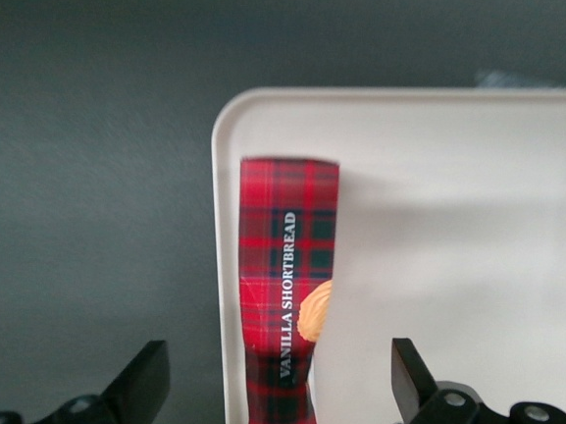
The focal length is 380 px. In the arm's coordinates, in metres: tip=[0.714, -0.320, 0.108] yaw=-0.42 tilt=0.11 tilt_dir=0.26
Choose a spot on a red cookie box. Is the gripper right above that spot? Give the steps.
Red cookie box: at (286, 283)
Where the gripper would land: (277, 341)
Gap right in the image ~ 0.004 m
Gap up in the image ~ 0.028 m
Image right, in the arm's axes = (cos(yaw), sin(yaw)) = (cos(-0.42), sin(-0.42)) = (0.913, -0.408)
Image up, in the arm's axes = (-sin(yaw), cos(yaw)) = (0.408, 0.913)
Move = gap right * image right + gap up * image up = 0.004 * (0.913, -0.408) + 0.028 * (0.408, 0.913) = (0.015, 0.024) m
Target = tip + move = (0.714, -0.320) + (0.015, 0.024) = (0.729, -0.296) m
Length of the move = sqrt(0.015**2 + 0.024**2) = 0.028 m
Lined up (within 0.02 m)? 0.028 >= 0.02, so no
